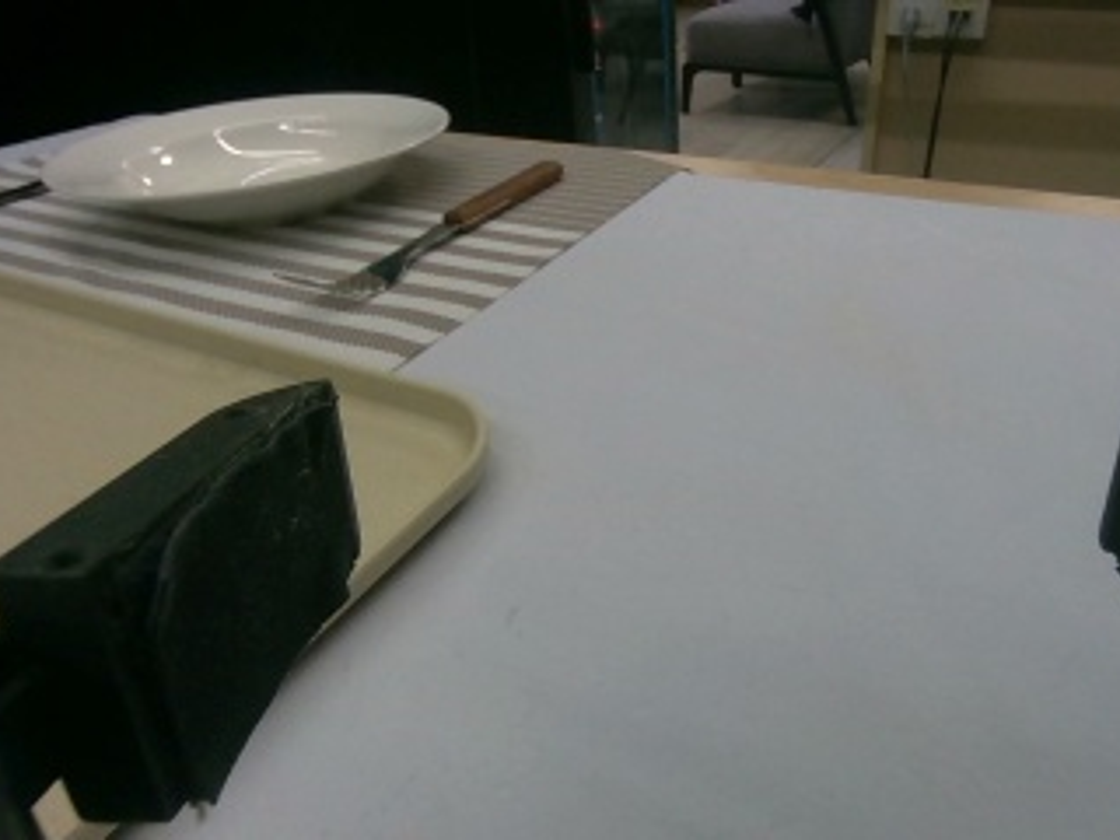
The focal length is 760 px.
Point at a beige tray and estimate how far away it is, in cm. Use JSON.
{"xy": [92, 393], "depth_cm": 27.2}
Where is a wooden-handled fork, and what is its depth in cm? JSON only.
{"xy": [425, 236], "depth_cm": 38.7}
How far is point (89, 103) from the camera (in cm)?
89.1
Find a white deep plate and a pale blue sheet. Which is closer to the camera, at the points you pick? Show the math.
White deep plate: pixel (250, 152), depth ≈ 49.4 cm
Pale blue sheet: pixel (845, 404), depth ≈ 25.8 cm
Depths: 25.8 < 49.4
Answer: pale blue sheet
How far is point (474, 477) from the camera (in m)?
0.216
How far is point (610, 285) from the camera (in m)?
0.342
